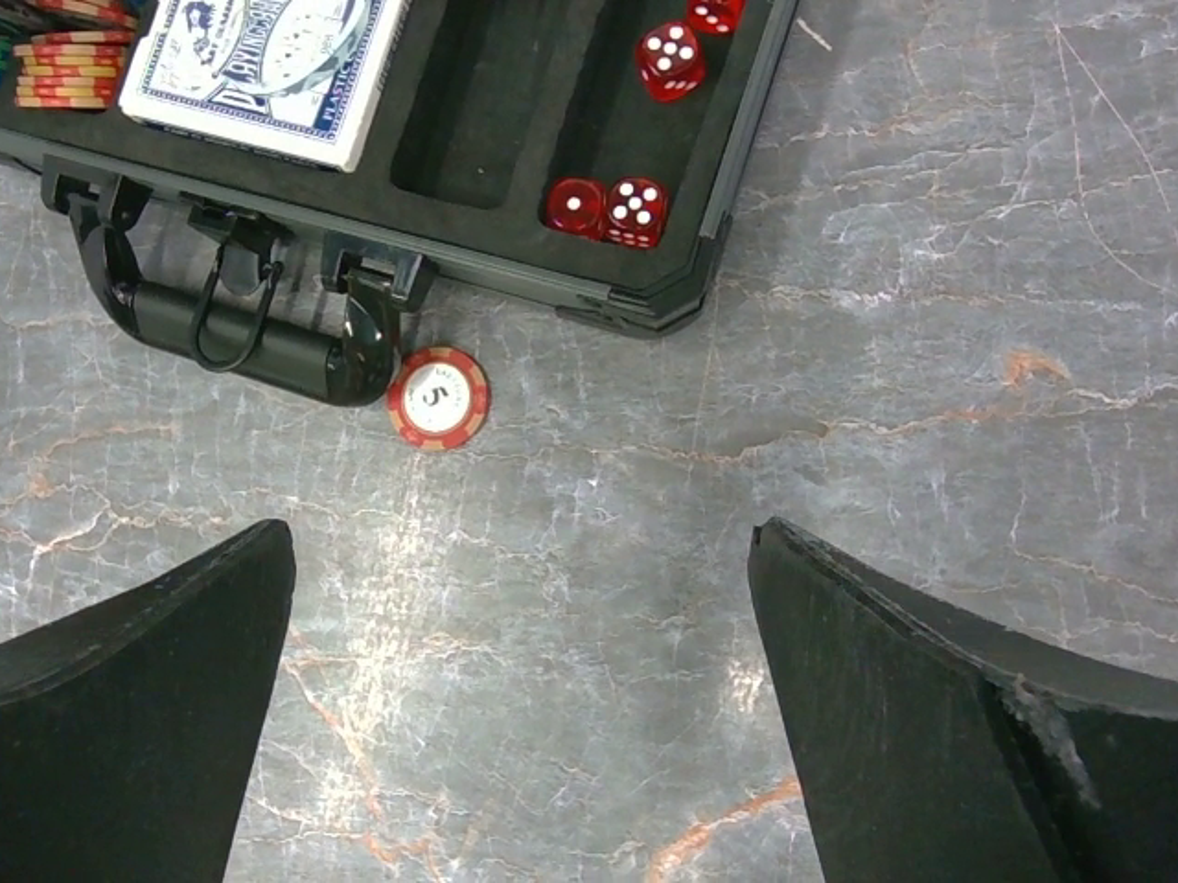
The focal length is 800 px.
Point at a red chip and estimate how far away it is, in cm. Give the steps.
Location: (437, 396)
Opposite edges: (416, 446), (463, 353)
Apparent size = √((463 − 416)² + (446 − 353)²) = 104 px
Actual size ≈ 4.0 cm
Distance = focal length × actual size ÷ apparent size = 800 × 4.0 ÷ 104 = 30.8 cm
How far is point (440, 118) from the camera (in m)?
0.28
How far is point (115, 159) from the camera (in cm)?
28.1
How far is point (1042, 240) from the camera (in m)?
0.27
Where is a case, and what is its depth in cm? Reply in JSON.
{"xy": [518, 109], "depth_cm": 27.4}
